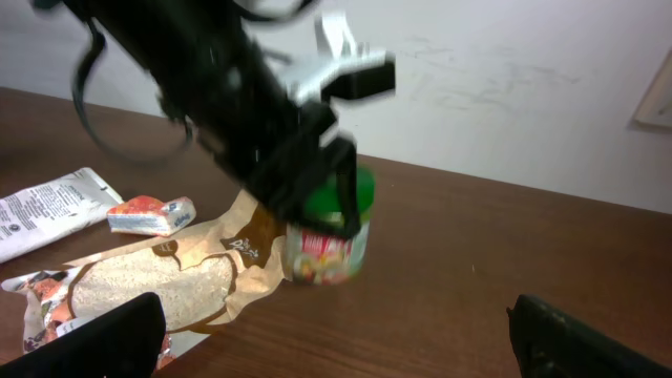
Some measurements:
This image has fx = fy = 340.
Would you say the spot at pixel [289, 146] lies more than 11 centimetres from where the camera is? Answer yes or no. Yes
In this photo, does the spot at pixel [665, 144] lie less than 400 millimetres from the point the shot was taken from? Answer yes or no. No
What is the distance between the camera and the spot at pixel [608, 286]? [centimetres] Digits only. 38.7
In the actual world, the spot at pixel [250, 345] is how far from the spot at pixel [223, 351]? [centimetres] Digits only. 2.1
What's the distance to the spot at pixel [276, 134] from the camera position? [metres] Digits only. 0.178
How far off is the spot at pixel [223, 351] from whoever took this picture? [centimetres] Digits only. 26.3
